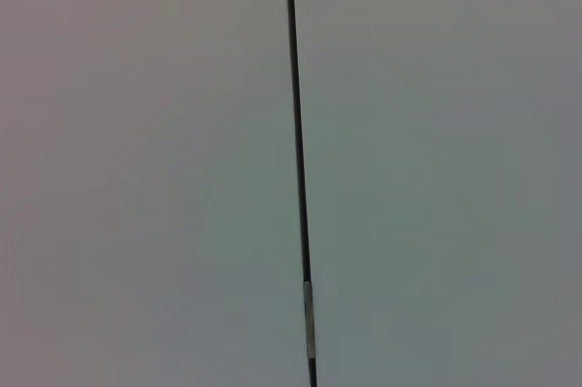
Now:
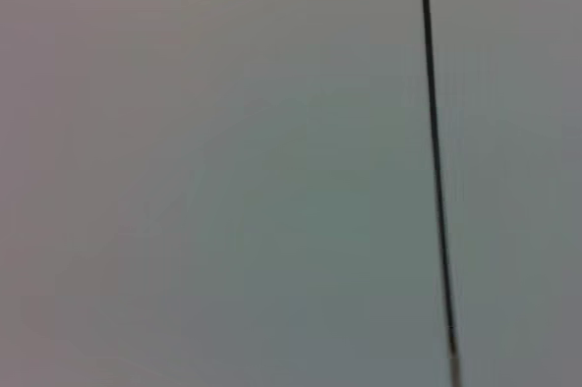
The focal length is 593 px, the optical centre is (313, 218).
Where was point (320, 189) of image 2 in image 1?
[169, 109]
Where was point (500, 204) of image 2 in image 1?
[353, 129]
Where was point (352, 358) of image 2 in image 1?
[203, 287]
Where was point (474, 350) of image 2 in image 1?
[325, 275]
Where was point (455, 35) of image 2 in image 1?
out of view
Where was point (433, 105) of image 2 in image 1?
[288, 23]
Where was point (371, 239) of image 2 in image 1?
[223, 163]
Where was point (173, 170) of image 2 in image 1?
[2, 84]
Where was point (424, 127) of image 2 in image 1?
[278, 45]
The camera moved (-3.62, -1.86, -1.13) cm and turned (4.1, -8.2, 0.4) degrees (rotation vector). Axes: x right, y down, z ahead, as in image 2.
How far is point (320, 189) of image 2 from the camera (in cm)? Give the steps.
Match in image 1: (169, 109)
Lens distortion: small
Corrected for the turn = (169, 109) rotated by (-4.1, 8.2, -0.4) degrees = (257, 155)
Parallax in x = 257 - 320 = -63 px
Pixels from centre = 257 - 313 = -56 px
Depth = (focal length · move right - pixels from centre · move ahead) / parallax = (593 · (-3.62) - (-56) · (-1.13)) / (-63) = (-2146.66 - 63.28) / (-63) = -2209.94 / (-63) = 35.1 cm
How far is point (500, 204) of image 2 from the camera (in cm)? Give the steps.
Match in image 1: (353, 129)
Lens distortion: small
Corrected for the turn = (353, 129) rotated by (-4.1, 8.2, -0.4) degrees = (439, 170)
Parallax in x = 439 - 500 = -61 px
Pixels from centre = 439 - 313 = 126 px
Depth = (focal length · move right - pixels from centre · move ahead) / parallax = (593 · (-3.62) - 126 · (-1.13)) / (-61) = (-2146.66 - (-142.38)) / (-61) = -2004.28 / (-61) = 32.9 cm
